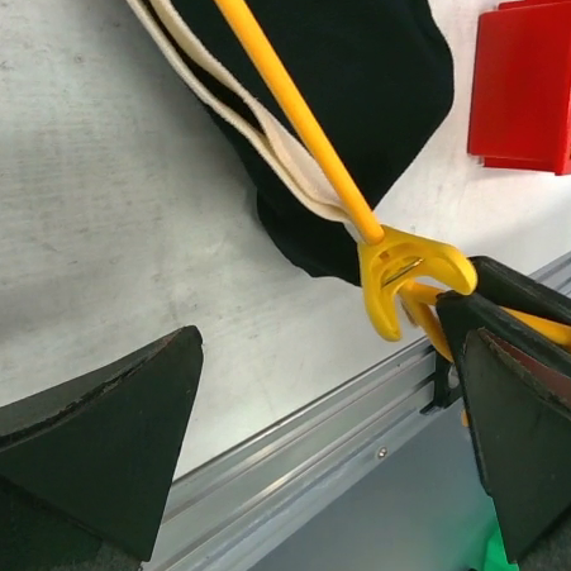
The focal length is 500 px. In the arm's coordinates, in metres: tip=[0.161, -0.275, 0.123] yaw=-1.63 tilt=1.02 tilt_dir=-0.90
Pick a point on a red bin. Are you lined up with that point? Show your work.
Red bin: pixel (526, 85)
Going straight down, the gripper lands at: (154, 276)
Error right in the picture ≈ 0.255 m
Error up in the picture ≈ 0.093 m
Picture right, in the arm's axes = (cos(yaw), sin(yaw)) = (cos(-1.63), sin(-1.63)) = (-0.059, -0.998)
Picture up, in the arm's axes = (-sin(yaw), cos(yaw)) = (0.998, -0.059)
Move = error right * picture right + error up * picture up = 0.255 * (-0.059, -0.998) + 0.093 * (0.998, -0.059) = (0.078, -0.260) m
Goal = tip + move = (0.161, -0.275) + (0.078, -0.260) = (0.239, -0.535) m
Distance to move = sqrt(0.078^2 + (-0.260)^2) = 0.271 m
Lined up (within 0.02 m)? 0.271 >= 0.02, so no
